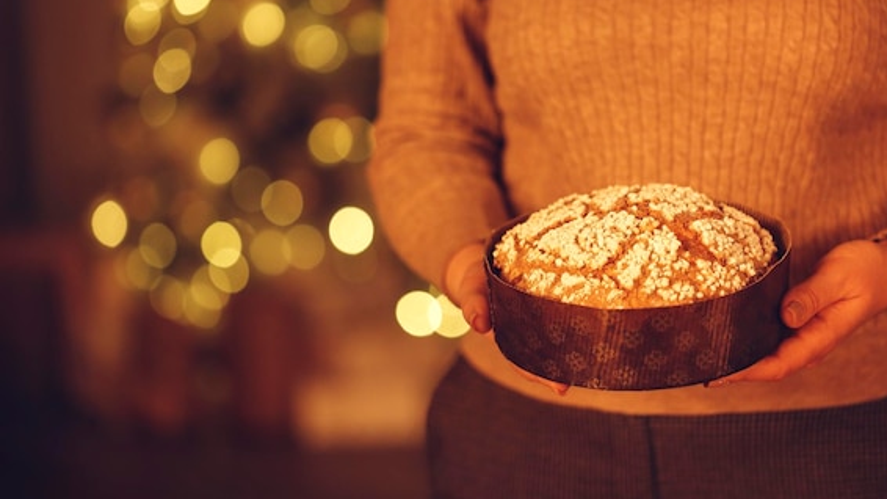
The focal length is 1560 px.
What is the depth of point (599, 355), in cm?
95.2
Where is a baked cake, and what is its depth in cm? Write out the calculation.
Pixel: (633, 250)
Endpoints: (492, 253), (774, 244)
Apparent span = sqrt((774 - 492)^2 + (253 - 244)^2) = 282 px
True span: about 18.2 cm
Depth = focal length * true span / apparent span = 1560 * 18.2 / 282 = 100.7 cm
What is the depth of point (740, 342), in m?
0.967
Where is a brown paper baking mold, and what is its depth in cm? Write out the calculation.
Pixel: (641, 330)
Endpoints: (497, 339), (782, 324)
Apparent span = sqrt((782 - 497)^2 + (339 - 324)^2) = 285 px
True span: about 17.5 cm
Depth = focal length * true span / apparent span = 1560 * 17.5 / 285 = 95.8 cm
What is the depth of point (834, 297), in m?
1.001
